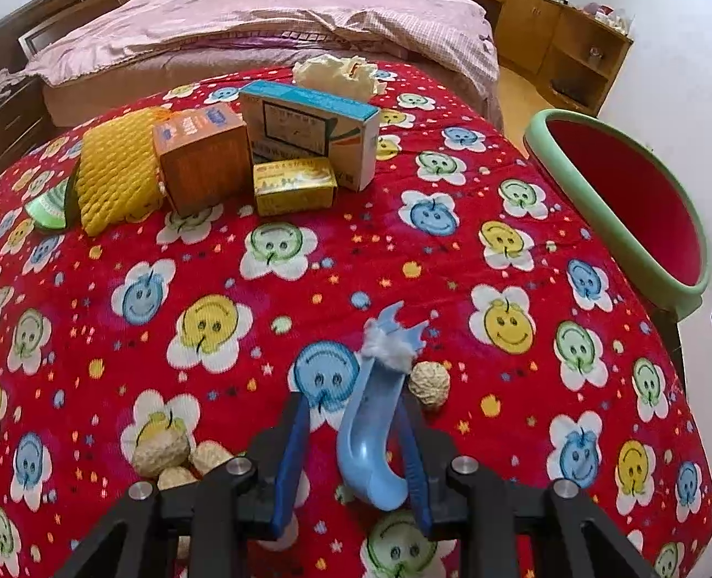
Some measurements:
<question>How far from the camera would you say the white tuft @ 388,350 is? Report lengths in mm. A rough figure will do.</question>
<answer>121</answer>
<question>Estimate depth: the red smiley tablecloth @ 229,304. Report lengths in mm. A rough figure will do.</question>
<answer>144</answer>
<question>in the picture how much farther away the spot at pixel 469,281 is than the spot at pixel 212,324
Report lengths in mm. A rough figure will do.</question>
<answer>24</answer>
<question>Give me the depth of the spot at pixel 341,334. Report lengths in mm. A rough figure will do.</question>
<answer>140</answer>
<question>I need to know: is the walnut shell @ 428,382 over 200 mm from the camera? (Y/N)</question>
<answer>N</answer>
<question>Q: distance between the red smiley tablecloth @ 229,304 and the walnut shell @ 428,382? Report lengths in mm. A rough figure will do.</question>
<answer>91</answer>
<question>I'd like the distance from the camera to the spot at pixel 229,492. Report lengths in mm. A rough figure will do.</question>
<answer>62</answer>
